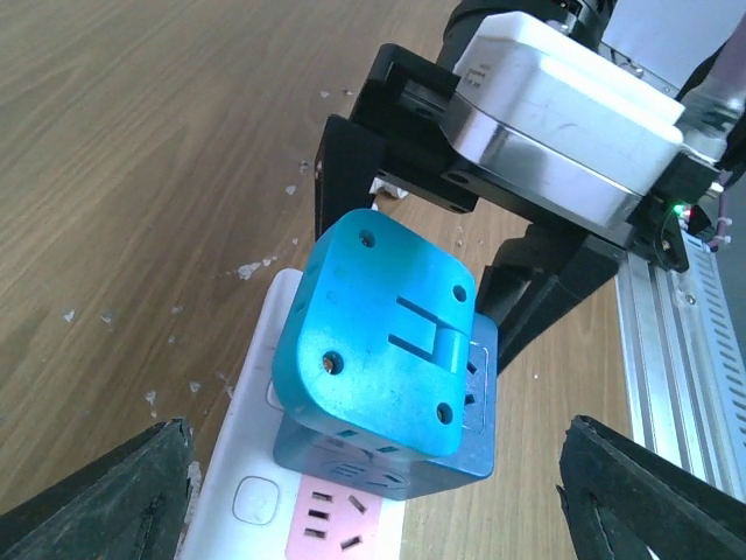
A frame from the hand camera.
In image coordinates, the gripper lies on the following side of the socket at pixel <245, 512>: right.
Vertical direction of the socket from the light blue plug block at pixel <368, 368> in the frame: down
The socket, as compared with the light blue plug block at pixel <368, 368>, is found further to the left in the image.
